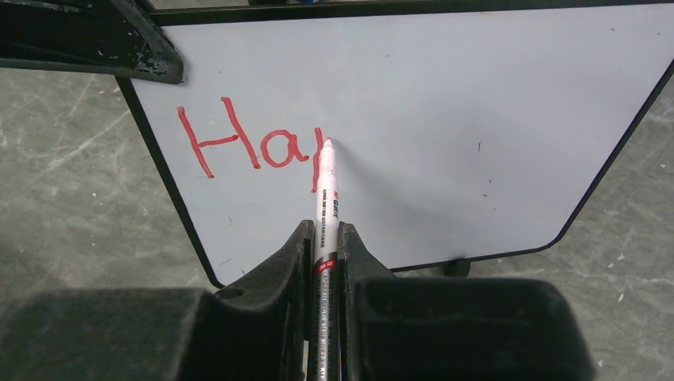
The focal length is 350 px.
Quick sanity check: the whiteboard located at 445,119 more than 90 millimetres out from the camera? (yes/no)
yes

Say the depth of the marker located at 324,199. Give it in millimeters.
That's 154 millimetres.

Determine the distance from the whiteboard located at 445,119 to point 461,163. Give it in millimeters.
About 39 millimetres, straight-line.

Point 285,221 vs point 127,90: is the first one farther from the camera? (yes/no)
yes

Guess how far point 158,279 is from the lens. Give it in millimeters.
That's 303 millimetres.

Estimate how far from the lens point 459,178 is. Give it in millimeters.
239 millimetres from the camera.

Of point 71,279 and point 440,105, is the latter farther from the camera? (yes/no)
no

